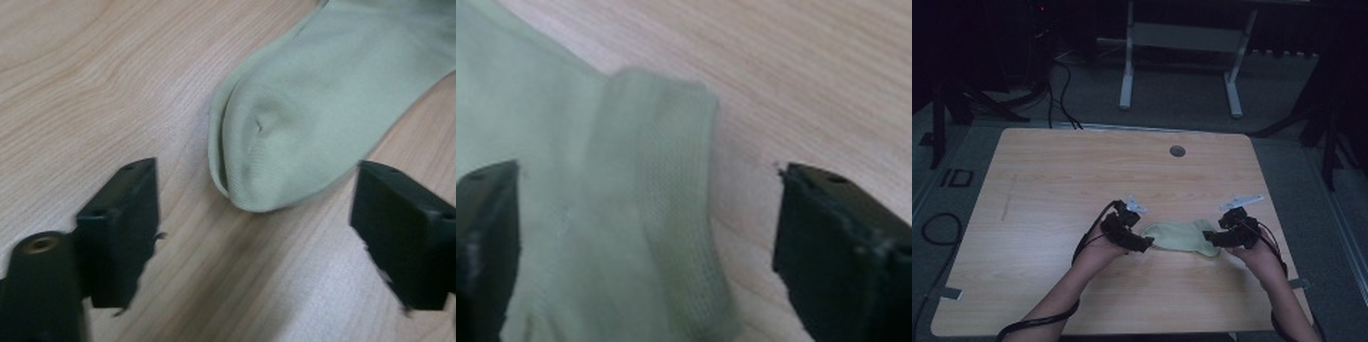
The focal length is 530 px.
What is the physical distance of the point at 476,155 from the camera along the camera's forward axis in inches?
5.41

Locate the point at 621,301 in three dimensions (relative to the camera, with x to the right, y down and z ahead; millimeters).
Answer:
(-15, 31, 124)

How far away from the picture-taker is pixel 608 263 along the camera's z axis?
12.6 centimetres

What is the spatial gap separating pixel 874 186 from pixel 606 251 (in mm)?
80

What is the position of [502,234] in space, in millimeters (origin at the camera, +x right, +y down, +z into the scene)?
(-30, 10, 82)

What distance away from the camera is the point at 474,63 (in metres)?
0.143

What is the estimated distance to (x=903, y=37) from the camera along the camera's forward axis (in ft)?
0.578

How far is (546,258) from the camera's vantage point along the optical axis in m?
0.117

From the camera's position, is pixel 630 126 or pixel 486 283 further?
pixel 630 126

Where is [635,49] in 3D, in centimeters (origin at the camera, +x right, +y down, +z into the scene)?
(-1.6, -3.8, 16.4)

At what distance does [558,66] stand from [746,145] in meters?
0.060

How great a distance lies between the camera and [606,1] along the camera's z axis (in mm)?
168

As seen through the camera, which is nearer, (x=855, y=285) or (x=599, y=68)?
(x=855, y=285)

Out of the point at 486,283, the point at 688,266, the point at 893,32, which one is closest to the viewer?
the point at 486,283

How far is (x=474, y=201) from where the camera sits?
7.9 centimetres

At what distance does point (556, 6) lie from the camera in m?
0.166

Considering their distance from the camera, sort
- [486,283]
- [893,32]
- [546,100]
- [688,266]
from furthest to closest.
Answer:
[893,32]
[546,100]
[688,266]
[486,283]

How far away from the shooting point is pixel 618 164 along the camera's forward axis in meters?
0.133

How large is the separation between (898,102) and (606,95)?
8.7 cm

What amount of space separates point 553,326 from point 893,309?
0.072 meters

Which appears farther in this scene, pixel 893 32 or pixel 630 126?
pixel 893 32

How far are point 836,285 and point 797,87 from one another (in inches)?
3.66

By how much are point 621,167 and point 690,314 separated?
40mm
